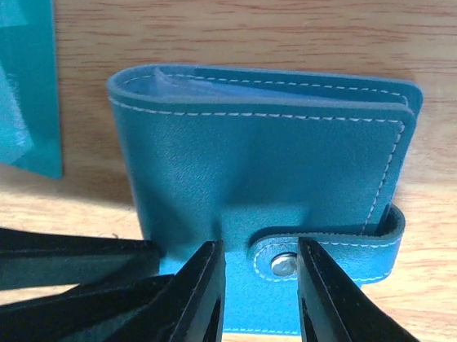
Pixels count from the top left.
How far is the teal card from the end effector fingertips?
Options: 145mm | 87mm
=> 87mm
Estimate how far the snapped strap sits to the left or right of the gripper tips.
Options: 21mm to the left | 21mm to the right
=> 21mm to the right
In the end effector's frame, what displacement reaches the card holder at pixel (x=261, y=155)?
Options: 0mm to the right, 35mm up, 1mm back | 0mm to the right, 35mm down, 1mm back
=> 0mm to the right, 35mm up, 1mm back
